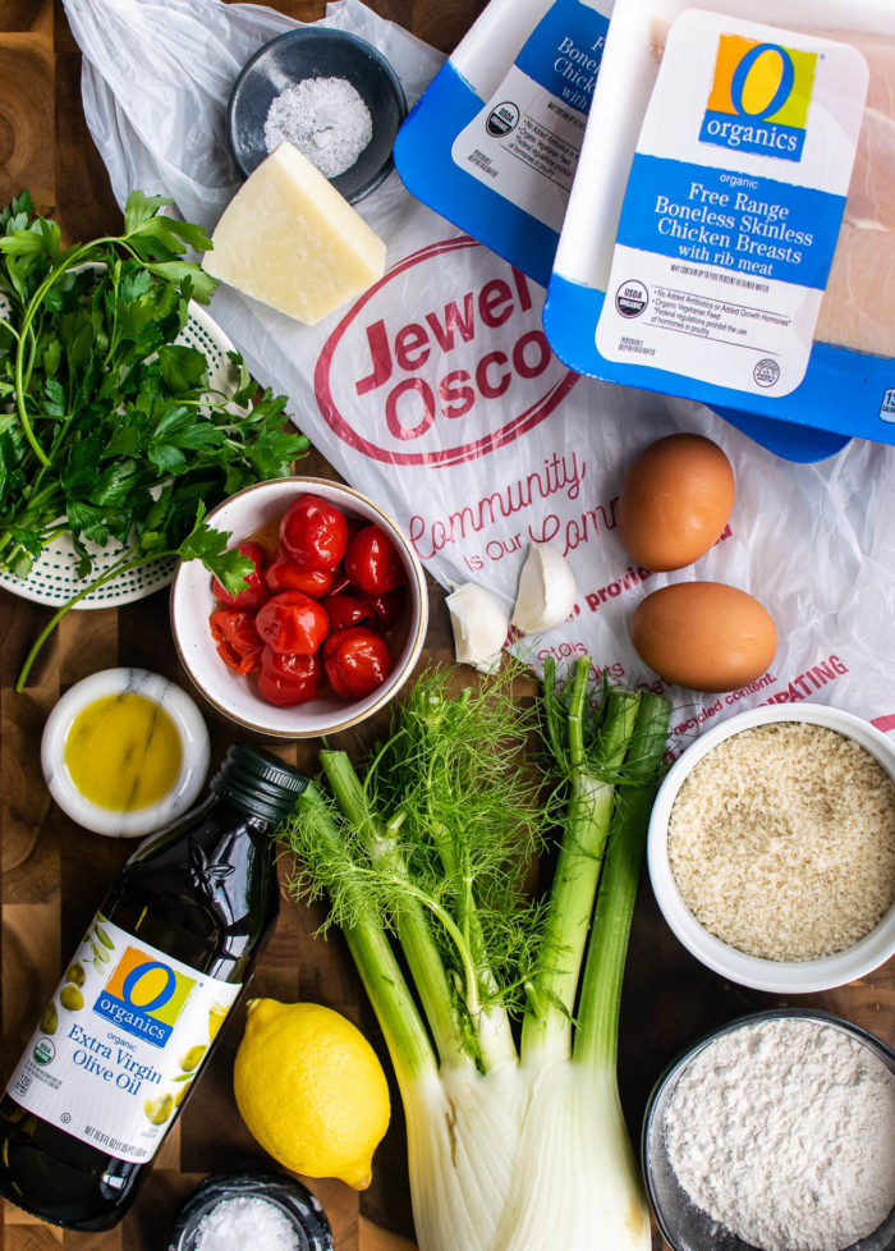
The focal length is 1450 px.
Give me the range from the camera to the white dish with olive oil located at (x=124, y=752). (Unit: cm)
Roughly 60.4 centimetres from the viewpoint.
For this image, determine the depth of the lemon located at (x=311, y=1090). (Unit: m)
Roughly 0.568 metres from the viewpoint.
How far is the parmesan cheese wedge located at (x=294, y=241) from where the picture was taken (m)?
Somewhere near 0.586 metres.
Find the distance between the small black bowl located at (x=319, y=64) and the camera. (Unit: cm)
Roughly 60.2 centimetres.
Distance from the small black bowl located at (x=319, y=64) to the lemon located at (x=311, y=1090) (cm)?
41.7 centimetres
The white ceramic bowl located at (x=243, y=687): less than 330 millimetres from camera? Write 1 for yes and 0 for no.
0
